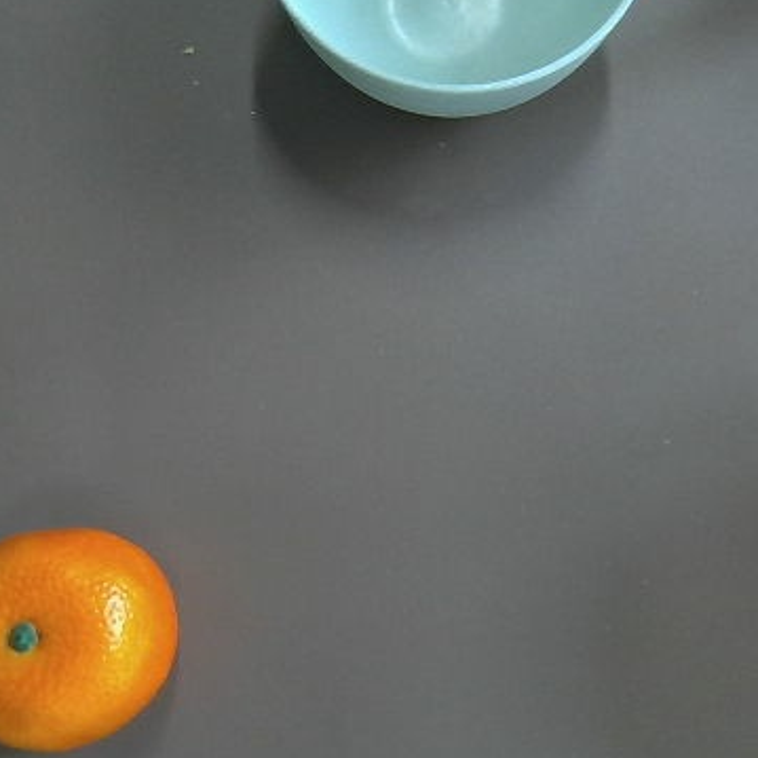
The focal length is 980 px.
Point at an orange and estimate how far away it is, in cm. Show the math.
Location: (55, 630)
Edge pixels: (57, 531), (57, 750)
Size in the image = 750 - 531 = 219 px
Physical size ~ 6.8 cm
Depth = focal length * physical size / size in the image = 980 * 6.8 / 219 = 30.4 cm
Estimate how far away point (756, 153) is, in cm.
37.5
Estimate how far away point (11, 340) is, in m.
0.363
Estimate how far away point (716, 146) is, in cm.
37.5
